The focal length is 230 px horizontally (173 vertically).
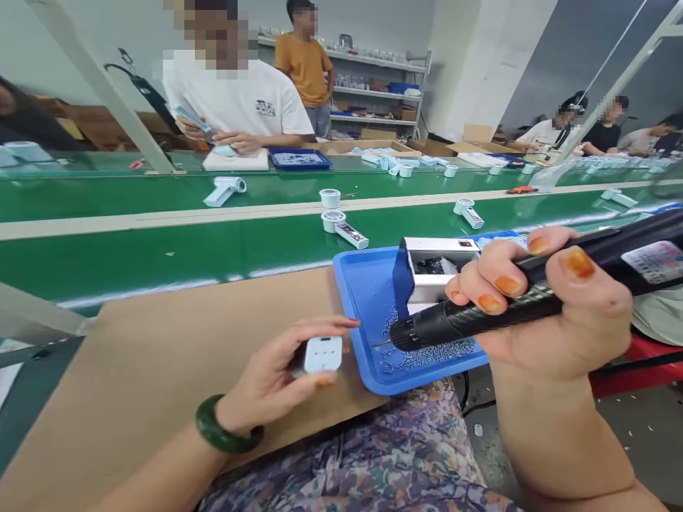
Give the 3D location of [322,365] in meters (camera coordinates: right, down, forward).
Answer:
(-0.014, 0.125, 0.207)

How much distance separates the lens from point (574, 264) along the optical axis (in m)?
0.069

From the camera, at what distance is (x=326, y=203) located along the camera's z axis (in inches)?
28.11

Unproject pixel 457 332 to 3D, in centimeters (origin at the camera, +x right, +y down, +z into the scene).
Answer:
(7.5, 6.7, 13.4)

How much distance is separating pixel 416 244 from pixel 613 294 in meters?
0.275

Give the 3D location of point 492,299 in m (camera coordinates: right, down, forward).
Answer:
(0.079, 0.031, 0.103)

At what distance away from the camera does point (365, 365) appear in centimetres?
30.4

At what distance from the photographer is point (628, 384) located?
70.4 cm

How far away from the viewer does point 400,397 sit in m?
0.406

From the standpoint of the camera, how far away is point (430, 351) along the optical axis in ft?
1.083

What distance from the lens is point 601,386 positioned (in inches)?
28.51

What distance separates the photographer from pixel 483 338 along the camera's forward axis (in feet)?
0.449

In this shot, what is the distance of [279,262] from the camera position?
1.559m
